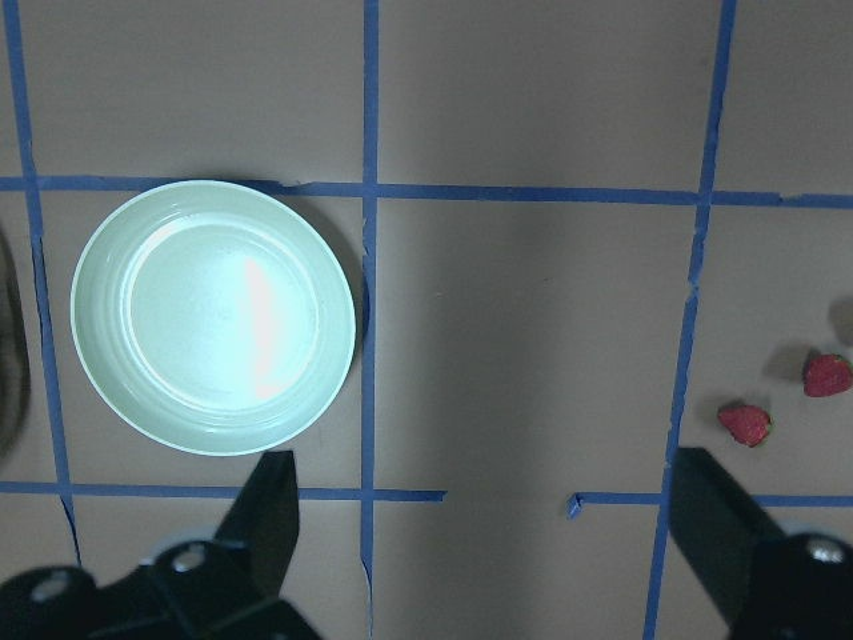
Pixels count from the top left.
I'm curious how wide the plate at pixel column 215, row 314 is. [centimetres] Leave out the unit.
19.5
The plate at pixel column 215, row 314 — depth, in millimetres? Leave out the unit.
449
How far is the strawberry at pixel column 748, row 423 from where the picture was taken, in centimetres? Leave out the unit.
45.8
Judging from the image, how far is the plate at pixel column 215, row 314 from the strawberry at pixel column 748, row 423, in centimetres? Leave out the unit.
39.6
